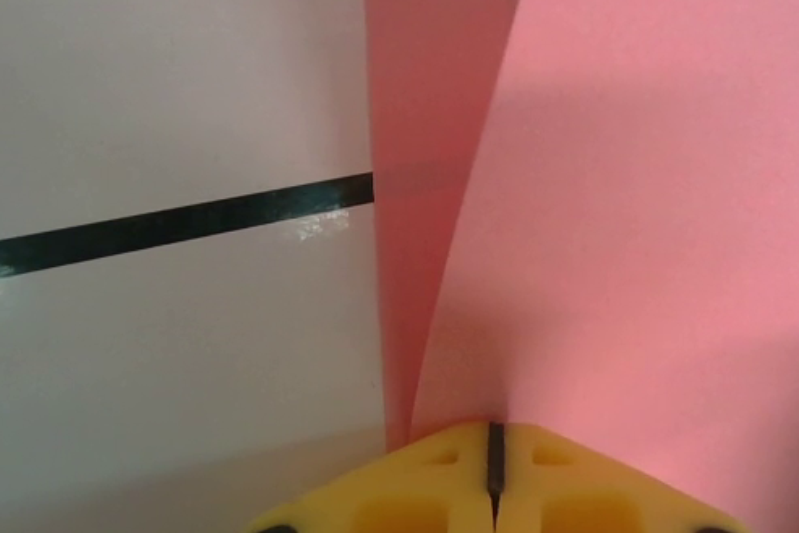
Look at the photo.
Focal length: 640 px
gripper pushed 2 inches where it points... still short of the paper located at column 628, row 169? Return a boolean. False
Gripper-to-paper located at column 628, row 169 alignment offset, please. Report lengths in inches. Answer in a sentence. You'd go 0.8 inches to the right and 1.5 inches up.
